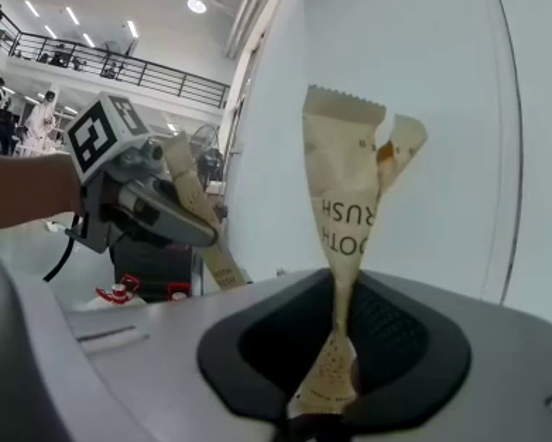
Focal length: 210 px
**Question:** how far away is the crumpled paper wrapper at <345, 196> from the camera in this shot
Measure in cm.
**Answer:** 8.9

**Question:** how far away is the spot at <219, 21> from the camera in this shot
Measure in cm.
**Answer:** 489.1

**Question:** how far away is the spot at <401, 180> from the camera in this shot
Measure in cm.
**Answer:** 33.5

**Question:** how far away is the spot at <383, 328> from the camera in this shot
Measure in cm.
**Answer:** 8.2

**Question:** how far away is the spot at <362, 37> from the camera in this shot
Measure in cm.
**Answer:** 43.7

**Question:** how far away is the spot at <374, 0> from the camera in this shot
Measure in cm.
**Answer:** 37.9

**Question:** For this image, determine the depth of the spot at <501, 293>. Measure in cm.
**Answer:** 17.6

